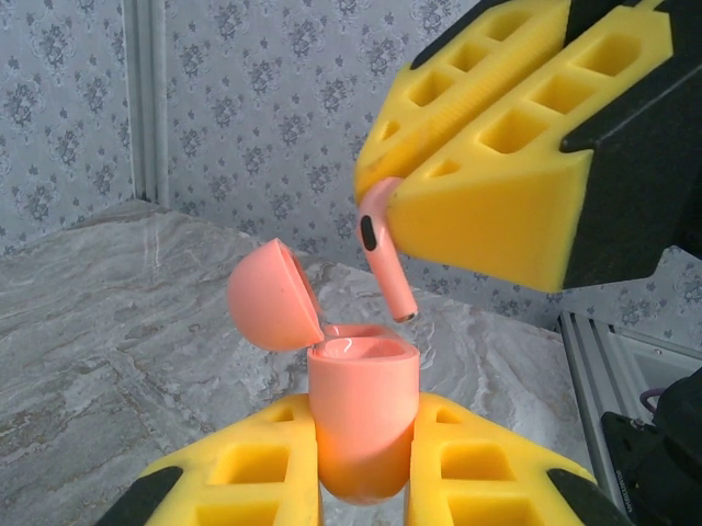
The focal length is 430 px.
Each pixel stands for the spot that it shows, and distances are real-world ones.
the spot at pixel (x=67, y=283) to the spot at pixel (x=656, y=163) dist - 578 mm.
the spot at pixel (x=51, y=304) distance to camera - 466 mm.
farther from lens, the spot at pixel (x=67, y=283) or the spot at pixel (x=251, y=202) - The spot at pixel (x=251, y=202).
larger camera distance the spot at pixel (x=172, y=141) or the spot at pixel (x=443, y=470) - The spot at pixel (x=172, y=141).
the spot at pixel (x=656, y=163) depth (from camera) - 70 mm.
